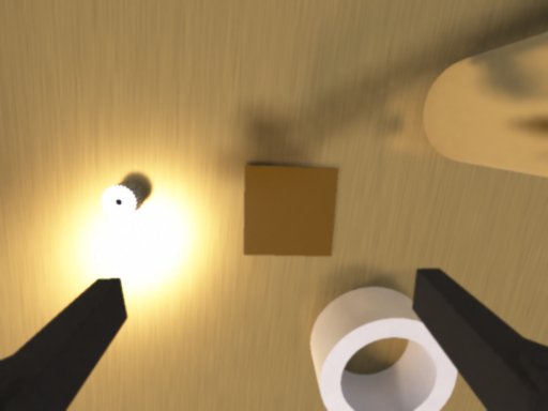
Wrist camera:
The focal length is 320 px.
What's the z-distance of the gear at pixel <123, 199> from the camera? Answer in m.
0.238
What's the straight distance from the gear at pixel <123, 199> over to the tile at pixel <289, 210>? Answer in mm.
125
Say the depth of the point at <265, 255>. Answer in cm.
26.6
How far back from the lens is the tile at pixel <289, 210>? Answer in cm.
25.8
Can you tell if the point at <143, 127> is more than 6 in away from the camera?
Yes.
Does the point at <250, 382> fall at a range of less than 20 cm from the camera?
No.
